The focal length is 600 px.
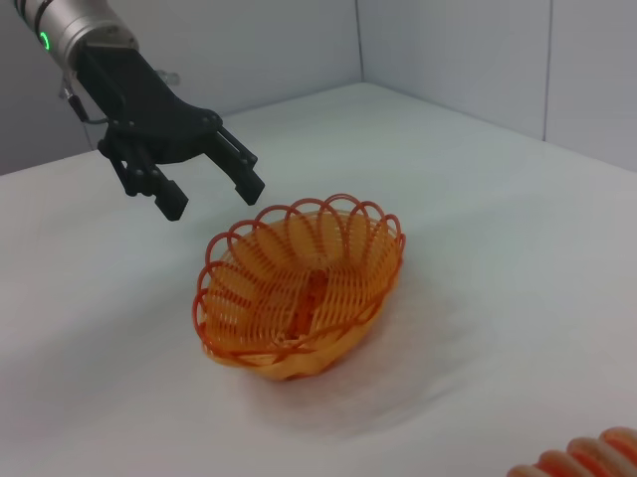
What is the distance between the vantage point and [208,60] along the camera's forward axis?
84.2 centimetres

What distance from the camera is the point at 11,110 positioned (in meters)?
0.82

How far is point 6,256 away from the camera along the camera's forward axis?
1.871 ft

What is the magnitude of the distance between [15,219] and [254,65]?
394 millimetres

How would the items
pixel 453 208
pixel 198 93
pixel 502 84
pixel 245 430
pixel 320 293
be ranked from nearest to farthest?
pixel 245 430, pixel 320 293, pixel 453 208, pixel 502 84, pixel 198 93

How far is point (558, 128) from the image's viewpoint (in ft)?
2.02

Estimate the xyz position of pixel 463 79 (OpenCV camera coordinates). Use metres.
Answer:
(0.166, -0.194, 0.730)

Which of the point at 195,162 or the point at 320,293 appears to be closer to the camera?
the point at 320,293

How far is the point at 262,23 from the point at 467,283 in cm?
57.0

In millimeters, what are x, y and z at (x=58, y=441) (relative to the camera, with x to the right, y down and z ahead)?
(-153, 116, 349)

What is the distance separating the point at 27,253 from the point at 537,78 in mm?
529

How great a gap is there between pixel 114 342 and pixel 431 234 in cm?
26.0

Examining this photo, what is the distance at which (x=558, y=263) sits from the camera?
43.9 centimetres

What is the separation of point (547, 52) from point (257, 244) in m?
0.36

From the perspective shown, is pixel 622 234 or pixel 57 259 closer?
pixel 622 234

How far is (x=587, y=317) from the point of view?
0.38m

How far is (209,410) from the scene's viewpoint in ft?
1.16

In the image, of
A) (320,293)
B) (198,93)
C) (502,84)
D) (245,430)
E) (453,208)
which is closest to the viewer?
(245,430)

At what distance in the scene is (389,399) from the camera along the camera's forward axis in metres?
0.34

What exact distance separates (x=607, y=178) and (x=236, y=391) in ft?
1.27

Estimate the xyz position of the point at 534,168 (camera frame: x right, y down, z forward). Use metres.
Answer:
(0.202, -0.069, 0.584)

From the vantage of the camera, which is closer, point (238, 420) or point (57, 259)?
point (238, 420)

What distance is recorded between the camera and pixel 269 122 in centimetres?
83.6
